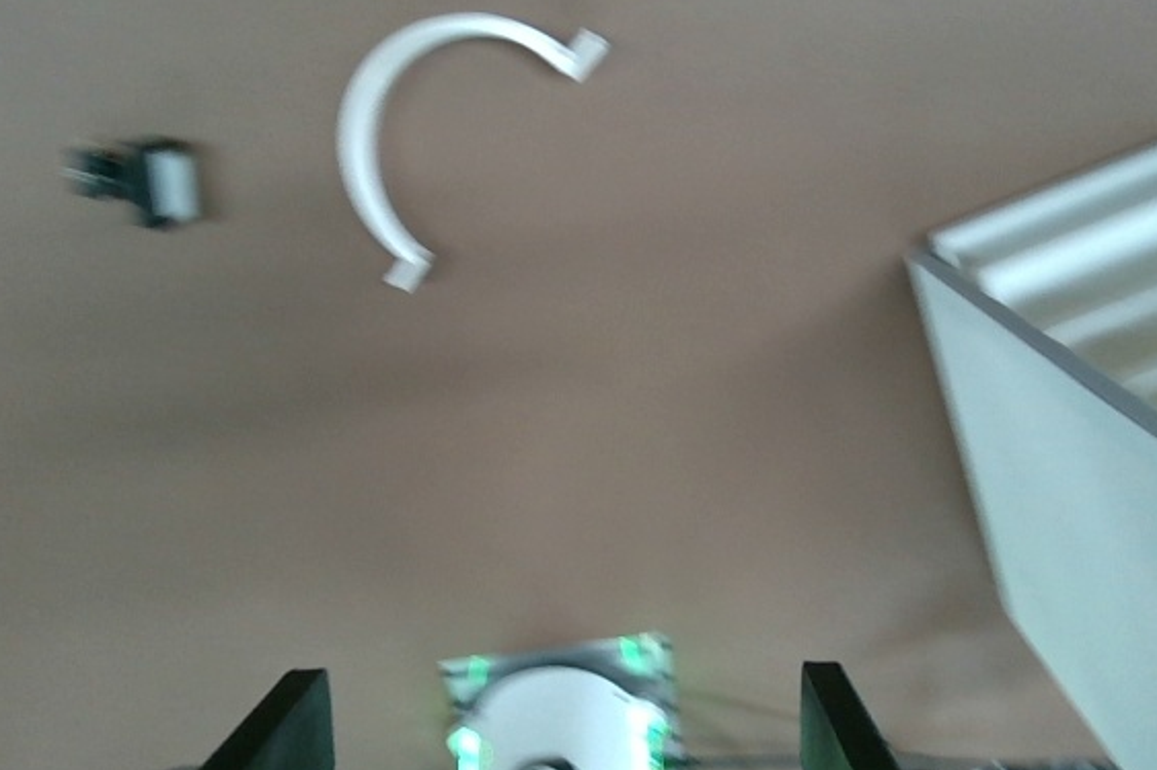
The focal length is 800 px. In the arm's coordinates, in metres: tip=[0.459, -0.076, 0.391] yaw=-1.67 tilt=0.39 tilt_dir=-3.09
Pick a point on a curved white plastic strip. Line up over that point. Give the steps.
Curved white plastic strip: pixel (420, 37)
Spot straight below the gripper: (564, 201)
Offset right in the picture ~ -0.079 m
Offset up in the picture ~ 0.101 m
Picture right, in the arm's axes = (cos(yaw), sin(yaw)) = (cos(-1.67), sin(-1.67)) = (-0.099, -0.995)
Picture up, in the arm's axes = (-sin(yaw), cos(yaw)) = (0.995, -0.099)
Move = offset right * picture right + offset up * picture up = -0.079 * (-0.099, -0.995) + 0.101 * (0.995, -0.099) = (0.108, 0.069) m
New position = tip + move = (0.459, -0.076) + (0.108, 0.069) = (0.567, -0.007) m
Length of the move = sqrt(0.108**2 + 0.069**2) = 0.128 m
Lined up before moving (within 0.02 m)? 0.128 >= 0.02, so no
